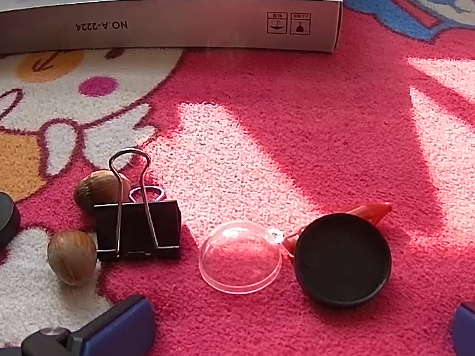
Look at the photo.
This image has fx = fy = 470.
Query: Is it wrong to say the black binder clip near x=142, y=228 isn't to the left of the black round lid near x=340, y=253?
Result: yes
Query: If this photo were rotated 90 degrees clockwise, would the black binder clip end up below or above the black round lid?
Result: above
